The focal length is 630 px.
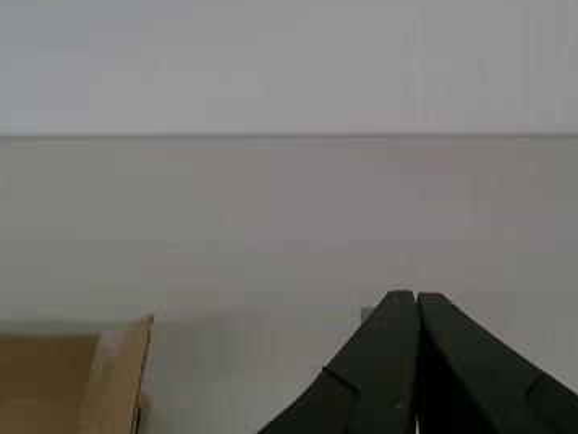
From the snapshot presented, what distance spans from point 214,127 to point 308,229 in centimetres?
18.0

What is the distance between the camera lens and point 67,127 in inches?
29.37

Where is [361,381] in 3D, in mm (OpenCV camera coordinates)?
(8, 19, 71)

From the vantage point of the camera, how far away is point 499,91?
2.153ft

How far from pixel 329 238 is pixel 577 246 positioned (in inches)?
9.56

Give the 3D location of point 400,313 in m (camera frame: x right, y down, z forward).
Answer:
(0.017, 0.015, 0.094)

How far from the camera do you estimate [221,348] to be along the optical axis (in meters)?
0.56

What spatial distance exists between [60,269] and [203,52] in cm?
25.5

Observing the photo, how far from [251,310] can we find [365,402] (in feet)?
1.70

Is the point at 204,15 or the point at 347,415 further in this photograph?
the point at 204,15

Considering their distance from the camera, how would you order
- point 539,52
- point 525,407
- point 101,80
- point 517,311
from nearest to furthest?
point 525,407 → point 517,311 → point 539,52 → point 101,80

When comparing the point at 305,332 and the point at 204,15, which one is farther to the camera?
the point at 204,15

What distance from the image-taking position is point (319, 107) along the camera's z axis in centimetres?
69.3

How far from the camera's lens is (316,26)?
616 mm

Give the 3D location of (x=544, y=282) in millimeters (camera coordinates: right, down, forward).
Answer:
(239, 62, 564)

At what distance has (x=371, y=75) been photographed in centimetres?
65.4

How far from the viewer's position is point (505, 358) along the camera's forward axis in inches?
2.95

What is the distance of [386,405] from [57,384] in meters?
0.49

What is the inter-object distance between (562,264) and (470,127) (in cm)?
19.8

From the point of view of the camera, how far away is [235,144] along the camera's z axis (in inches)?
28.65

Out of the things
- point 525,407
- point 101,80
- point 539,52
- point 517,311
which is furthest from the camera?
point 101,80

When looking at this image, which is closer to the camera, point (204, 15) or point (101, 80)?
point (204, 15)

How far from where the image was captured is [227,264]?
2.023ft
